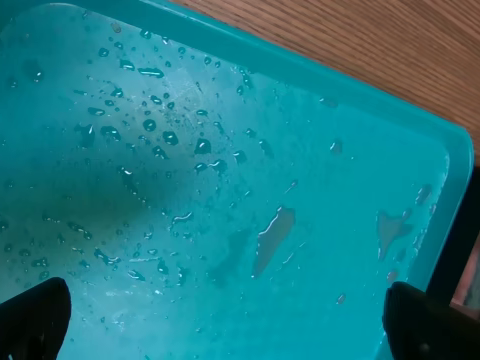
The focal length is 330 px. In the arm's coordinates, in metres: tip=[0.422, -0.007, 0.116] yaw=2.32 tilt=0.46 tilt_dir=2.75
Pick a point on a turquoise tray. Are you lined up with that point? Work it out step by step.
Turquoise tray: pixel (171, 168)
Spot straight below the gripper: (145, 187)
Offset right in the picture: about 0.017 m
Offset up in the picture: about 0.011 m
Picture right, in the arm's axes = (cos(yaw), sin(yaw)) = (cos(2.32), sin(2.32)) = (-0.681, 0.732)
Picture up, in the arm's axes = (-sin(yaw), cos(yaw)) = (-0.732, -0.681)
Move = offset right * picture right + offset up * picture up = 0.017 * (-0.681, 0.732) + 0.011 * (-0.732, -0.681) = (-0.020, 0.005) m
New position = tip + move = (0.422, -0.007) + (-0.020, 0.005) = (0.402, -0.002) m
Distance to move = sqrt((-0.020)^2 + 0.005^2) = 0.021 m
Lined up (within 0.02 m)? 0.021 >= 0.02, so no
